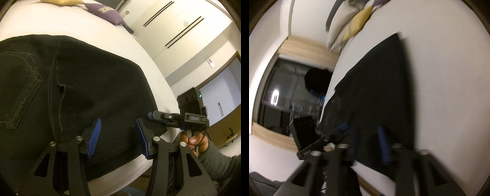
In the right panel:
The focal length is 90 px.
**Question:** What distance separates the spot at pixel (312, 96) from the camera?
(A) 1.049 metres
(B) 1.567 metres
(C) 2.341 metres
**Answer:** C

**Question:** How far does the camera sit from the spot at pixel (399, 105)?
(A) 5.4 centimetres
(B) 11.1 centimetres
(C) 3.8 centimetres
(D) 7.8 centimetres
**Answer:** B

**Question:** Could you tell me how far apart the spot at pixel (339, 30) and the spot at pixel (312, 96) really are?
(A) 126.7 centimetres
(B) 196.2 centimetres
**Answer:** B

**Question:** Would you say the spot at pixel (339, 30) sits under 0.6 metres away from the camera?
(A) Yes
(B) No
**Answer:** B

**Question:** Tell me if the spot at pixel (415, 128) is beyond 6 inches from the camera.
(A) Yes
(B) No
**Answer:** B

